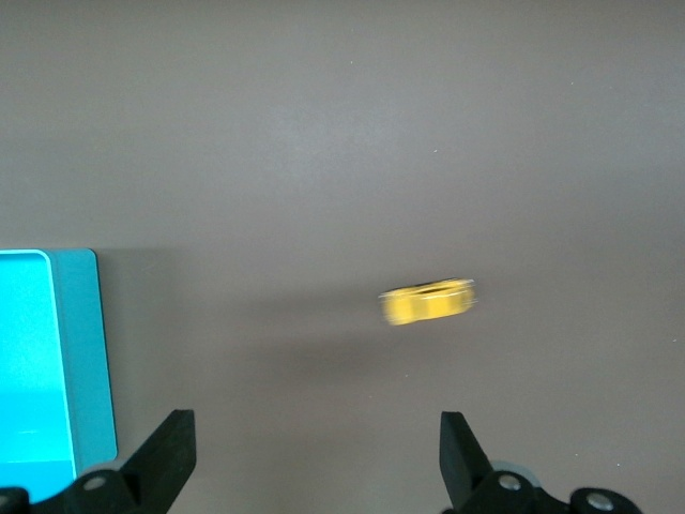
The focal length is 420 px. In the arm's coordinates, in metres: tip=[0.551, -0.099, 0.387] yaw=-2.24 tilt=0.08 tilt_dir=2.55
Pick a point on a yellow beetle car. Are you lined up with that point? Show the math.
Yellow beetle car: at (447, 297)
Spot straight below the gripper: (336, 259)
Gap right in the picture ≈ 0.146 m
Gap up in the picture ≈ -0.050 m
Picture right, in the arm's axes = (cos(yaw), sin(yaw)) = (cos(-2.24), sin(-2.24)) = (-0.620, -0.784)
Picture up, in the arm's axes = (-sin(yaw), cos(yaw)) = (0.784, -0.620)
Move = gap right * picture right + gap up * picture up = 0.146 * (-0.620, -0.784) + (-0.050) * (0.784, -0.620) = (-0.130, -0.083) m
Goal = tip + move = (0.551, -0.099) + (-0.130, -0.083) = (0.421, -0.182) m
Length of the move = sqrt((-0.130)^2 + (-0.083)^2) = 0.154 m
Lined up (within 0.02 m)? 0.154 >= 0.02, so no
